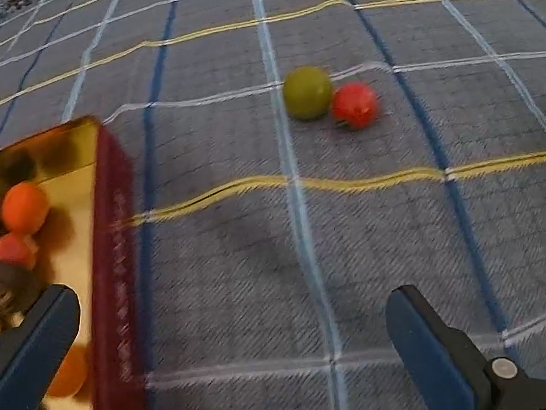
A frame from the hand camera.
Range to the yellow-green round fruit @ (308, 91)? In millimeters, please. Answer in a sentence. Relative to the camera, the yellow-green round fruit @ (308, 91) sits at a depth of 252 millimeters.
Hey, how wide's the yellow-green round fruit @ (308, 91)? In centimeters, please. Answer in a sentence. The width across the yellow-green round fruit @ (308, 91) works out to 3.5 centimeters.
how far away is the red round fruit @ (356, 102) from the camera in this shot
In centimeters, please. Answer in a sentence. The red round fruit @ (356, 102) lies at roughly 23.8 centimeters from the camera.
